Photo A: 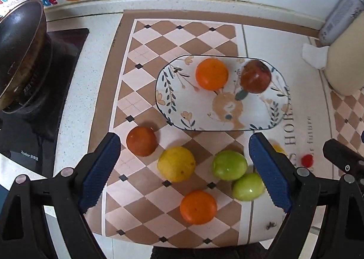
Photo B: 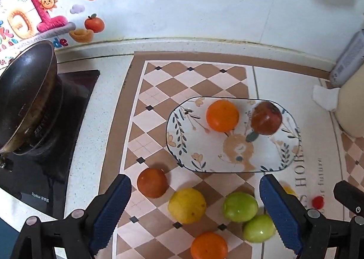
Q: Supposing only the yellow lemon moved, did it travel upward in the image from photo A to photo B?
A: No
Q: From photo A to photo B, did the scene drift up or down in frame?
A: Down
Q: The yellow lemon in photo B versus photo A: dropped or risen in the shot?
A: Dropped
